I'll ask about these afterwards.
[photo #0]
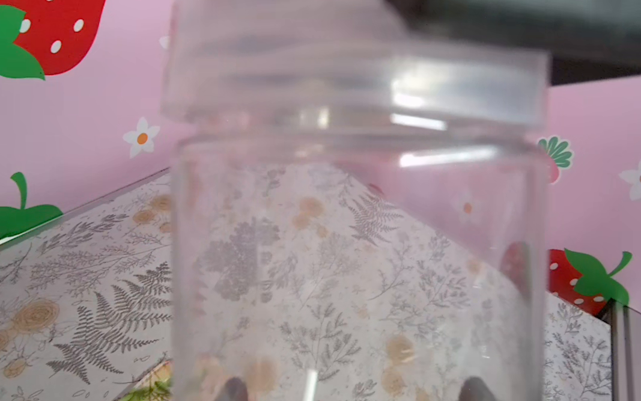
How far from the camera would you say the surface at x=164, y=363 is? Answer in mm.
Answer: 448 mm.
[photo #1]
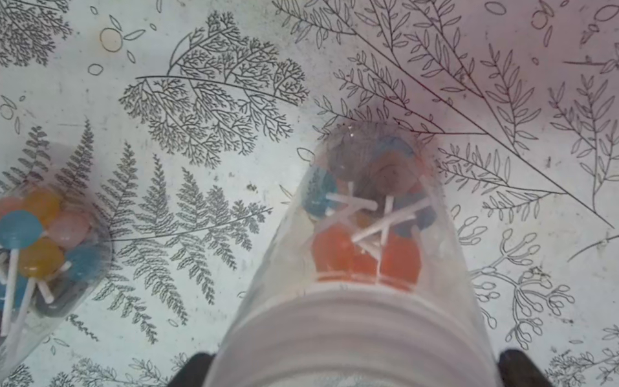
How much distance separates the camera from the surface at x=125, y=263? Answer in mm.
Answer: 214 mm.
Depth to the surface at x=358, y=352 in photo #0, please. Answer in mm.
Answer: 71 mm.
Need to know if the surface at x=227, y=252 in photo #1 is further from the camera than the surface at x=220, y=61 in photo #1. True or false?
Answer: True.
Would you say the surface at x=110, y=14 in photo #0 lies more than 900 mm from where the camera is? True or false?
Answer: False.
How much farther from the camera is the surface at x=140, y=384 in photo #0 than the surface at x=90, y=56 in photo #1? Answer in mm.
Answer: 251 mm.
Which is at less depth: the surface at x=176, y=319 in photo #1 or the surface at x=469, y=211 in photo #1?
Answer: The surface at x=469, y=211 in photo #1.
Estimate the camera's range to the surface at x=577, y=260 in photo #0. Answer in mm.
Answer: 607 mm.
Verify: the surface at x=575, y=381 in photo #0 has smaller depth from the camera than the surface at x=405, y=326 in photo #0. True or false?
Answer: False.
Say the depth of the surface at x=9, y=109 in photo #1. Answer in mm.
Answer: 195 mm.
